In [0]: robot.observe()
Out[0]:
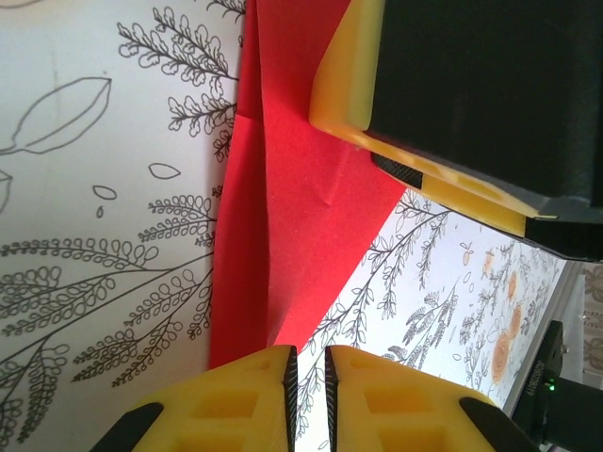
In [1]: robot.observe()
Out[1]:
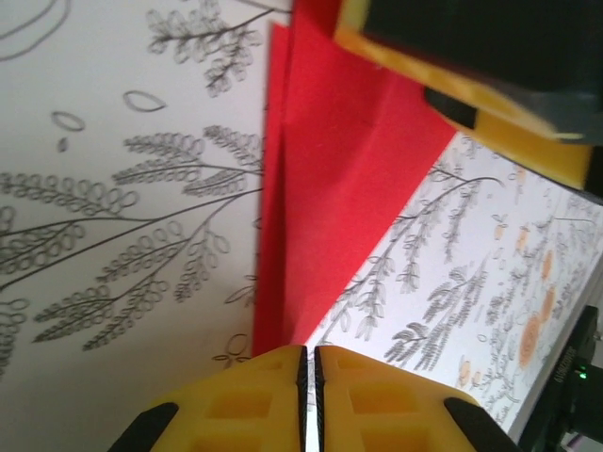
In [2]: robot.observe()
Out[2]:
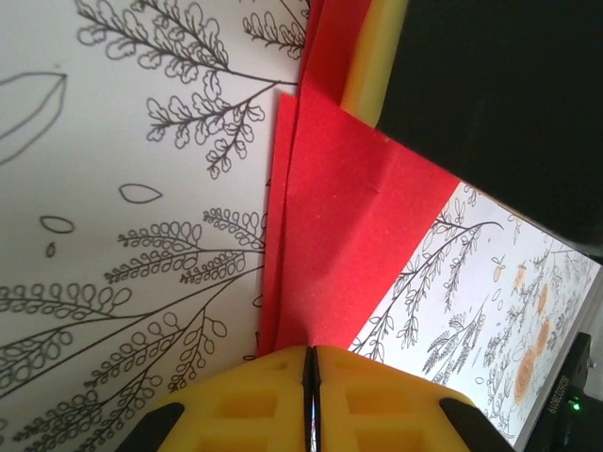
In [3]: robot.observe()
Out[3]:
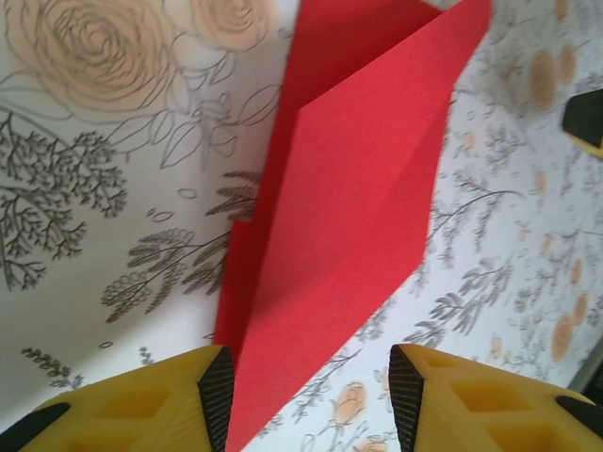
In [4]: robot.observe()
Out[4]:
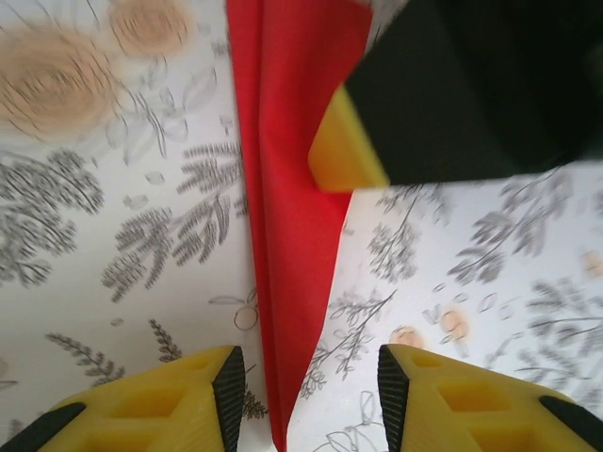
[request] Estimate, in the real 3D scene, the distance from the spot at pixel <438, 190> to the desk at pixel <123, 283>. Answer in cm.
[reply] 13.5 cm
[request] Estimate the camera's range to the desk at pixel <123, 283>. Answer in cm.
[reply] 11.8 cm
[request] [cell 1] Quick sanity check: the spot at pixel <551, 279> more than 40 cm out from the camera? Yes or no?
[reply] no
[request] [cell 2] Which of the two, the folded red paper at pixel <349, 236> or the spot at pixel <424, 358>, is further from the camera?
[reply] the spot at pixel <424, 358>
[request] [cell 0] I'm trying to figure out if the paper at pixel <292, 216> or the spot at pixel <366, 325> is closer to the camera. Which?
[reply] the paper at pixel <292, 216>
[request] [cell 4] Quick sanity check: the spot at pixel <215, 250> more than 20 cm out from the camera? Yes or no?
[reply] no
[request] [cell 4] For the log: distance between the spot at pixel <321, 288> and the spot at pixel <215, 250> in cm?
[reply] 4.1 cm
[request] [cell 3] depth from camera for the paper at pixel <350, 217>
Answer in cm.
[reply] 12.6 cm
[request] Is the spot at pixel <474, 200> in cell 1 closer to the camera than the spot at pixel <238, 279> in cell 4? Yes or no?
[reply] no
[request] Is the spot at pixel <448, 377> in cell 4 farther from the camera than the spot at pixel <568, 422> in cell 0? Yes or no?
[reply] no
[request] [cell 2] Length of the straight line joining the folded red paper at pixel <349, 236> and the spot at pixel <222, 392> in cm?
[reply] 5.0 cm
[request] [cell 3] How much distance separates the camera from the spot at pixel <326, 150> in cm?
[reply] 11.1 cm
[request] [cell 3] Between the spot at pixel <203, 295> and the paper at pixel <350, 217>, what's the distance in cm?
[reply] 5.5 cm
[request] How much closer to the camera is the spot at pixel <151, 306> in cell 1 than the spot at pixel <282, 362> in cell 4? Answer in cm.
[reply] 5.2 cm
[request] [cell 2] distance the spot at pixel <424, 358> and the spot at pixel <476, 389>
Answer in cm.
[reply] 7.3 cm
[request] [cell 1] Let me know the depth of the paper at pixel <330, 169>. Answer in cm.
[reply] 9.4 cm
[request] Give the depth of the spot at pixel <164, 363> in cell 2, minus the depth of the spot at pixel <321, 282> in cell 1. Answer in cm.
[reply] -3.0 cm
